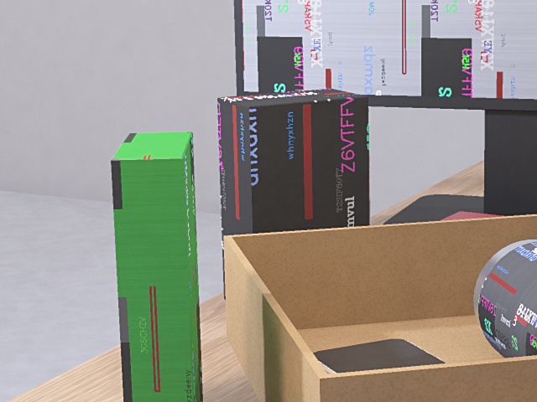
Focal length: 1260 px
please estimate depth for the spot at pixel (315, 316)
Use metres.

0.90 metres

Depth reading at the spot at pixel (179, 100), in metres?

4.36 metres

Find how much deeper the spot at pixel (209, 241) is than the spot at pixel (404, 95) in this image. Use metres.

2.75 metres

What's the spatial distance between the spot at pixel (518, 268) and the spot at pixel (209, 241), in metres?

3.22 metres

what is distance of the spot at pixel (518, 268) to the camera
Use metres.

0.77 metres

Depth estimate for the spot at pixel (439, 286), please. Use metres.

0.92 metres

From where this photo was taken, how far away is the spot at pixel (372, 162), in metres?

4.02 metres

